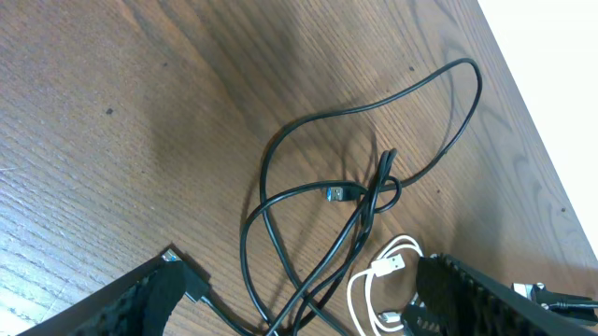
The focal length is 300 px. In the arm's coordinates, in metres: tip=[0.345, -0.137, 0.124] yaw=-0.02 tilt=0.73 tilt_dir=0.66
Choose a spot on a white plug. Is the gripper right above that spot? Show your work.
White plug: pixel (385, 265)
Going straight down, the gripper lands at: (187, 213)
Offset right in the image: about 0.193 m
Offset up in the image: about -0.070 m
Image right, in the arm's axes = (cos(yaw), sin(yaw)) = (cos(-0.02), sin(-0.02)) = (1.000, -0.020)
Image up, in the arm's axes = (-sin(yaw), cos(yaw)) = (0.020, 1.000)
Move = offset right * image right + offset up * image up = 0.193 * (1.000, -0.020) + (-0.070) * (0.020, 1.000) = (0.192, -0.074) m
New position = tip + move = (0.345, -0.137) + (0.192, -0.074) = (0.537, -0.211) m
Length of the move = sqrt(0.192^2 + (-0.074)^2) = 0.206 m
Lined up (within 0.02 m)? 0.206 >= 0.02, so no
